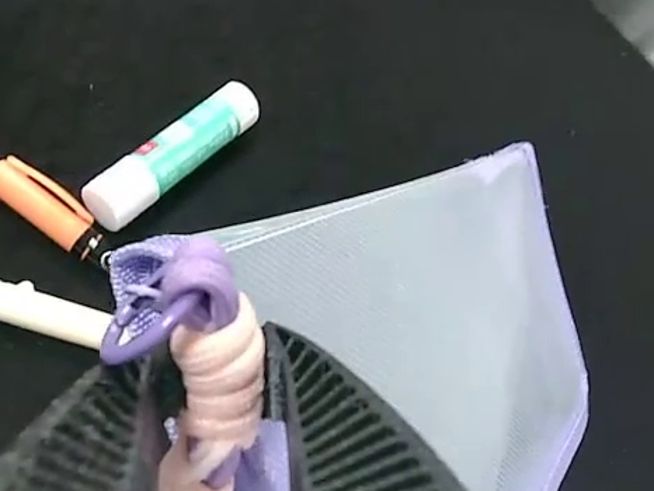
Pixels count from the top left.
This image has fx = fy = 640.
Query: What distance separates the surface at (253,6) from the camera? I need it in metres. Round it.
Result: Roughly 0.32 m.
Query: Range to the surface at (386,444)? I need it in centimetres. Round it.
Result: Roughly 10 cm.
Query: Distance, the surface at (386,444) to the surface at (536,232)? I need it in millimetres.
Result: Roughly 248 mm.
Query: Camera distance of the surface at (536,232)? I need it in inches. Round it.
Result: Roughly 13 in.
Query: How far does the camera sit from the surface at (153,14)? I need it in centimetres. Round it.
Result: Roughly 29 cm.
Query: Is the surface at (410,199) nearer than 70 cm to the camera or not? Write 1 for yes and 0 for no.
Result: 1
